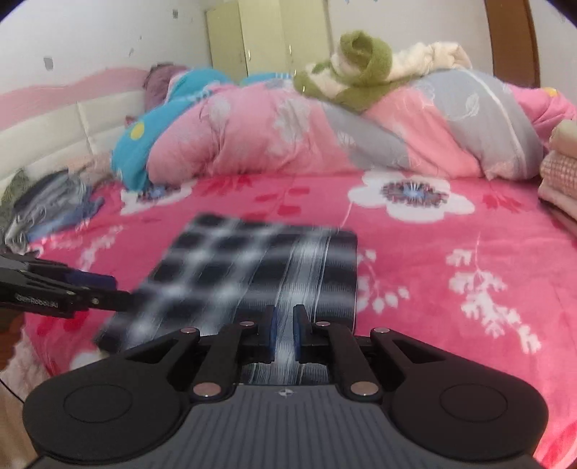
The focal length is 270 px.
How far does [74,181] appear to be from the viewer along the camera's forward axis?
61.5 centimetres

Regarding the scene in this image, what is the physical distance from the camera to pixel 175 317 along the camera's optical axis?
0.219 m

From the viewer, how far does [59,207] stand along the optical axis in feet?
1.701

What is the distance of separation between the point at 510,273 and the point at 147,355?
35.9 centimetres

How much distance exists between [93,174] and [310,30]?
6.384 ft

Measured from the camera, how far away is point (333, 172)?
59.1cm

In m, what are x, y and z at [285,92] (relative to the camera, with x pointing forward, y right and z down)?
(0.595, -0.001, -0.385)

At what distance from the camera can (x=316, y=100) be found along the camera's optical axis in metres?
0.549

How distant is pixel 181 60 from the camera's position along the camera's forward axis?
1583 millimetres

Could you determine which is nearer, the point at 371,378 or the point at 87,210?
the point at 371,378

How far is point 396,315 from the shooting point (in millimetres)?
227

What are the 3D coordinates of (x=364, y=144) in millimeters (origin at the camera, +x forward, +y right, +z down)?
(529, 166, -220)

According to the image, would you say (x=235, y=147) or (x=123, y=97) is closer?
(x=235, y=147)

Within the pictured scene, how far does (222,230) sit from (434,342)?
281 mm

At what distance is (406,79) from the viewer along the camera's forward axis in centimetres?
46.7

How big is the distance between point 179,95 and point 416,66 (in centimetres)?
80.6

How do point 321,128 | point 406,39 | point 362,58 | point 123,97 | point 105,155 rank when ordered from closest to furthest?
1. point 362,58
2. point 321,128
3. point 105,155
4. point 123,97
5. point 406,39

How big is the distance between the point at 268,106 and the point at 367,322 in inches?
21.46

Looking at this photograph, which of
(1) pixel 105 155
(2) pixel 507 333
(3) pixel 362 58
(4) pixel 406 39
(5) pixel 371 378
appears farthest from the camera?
(4) pixel 406 39

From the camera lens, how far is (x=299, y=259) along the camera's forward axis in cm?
25.4

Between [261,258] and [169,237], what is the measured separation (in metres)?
0.232

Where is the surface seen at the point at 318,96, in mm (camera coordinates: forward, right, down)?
(546, 74, -345)

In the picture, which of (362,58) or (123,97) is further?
(123,97)
